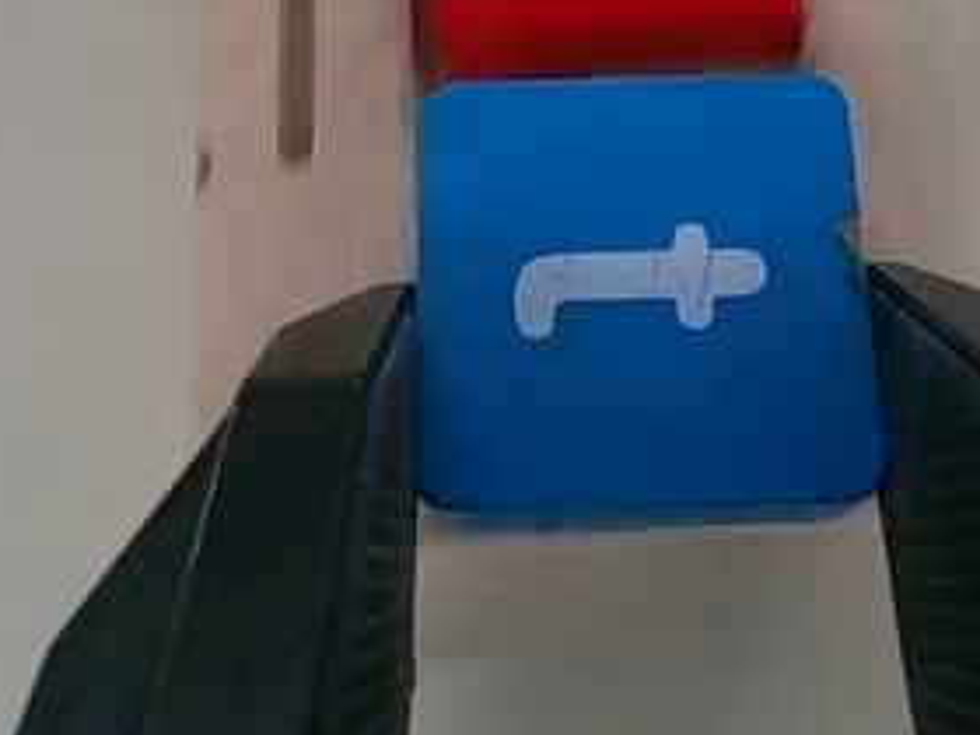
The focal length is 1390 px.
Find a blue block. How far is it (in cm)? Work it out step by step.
Location: (642, 271)
Opposite edges: (419, 304), (867, 292)
Span in the image = sqrt((867 - 419)^2 + (304 - 292)^2) = 448 px
Physical span: about 3.1 cm
Distance = focal length * physical span / span in the image = 1390 * 3.1 / 448 = 9.6 cm
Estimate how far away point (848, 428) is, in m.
0.092
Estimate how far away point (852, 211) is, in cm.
9.8
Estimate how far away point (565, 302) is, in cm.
9.4
